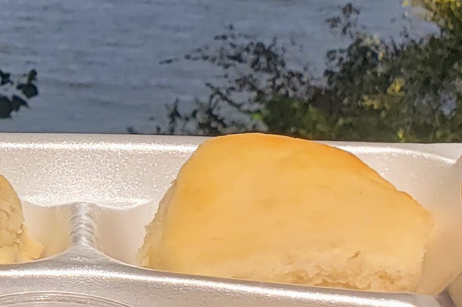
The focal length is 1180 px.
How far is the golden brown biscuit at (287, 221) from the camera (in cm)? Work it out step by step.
Edges: (163, 197), (433, 225)
Real span ≈ 8.5 cm
Span in the image = √((433 − 163)² + (225 − 197)²) = 271 px
Depth = focal length × real span ÷ span in the image = 1180 × 8.5 ÷ 271 = 37.0 cm
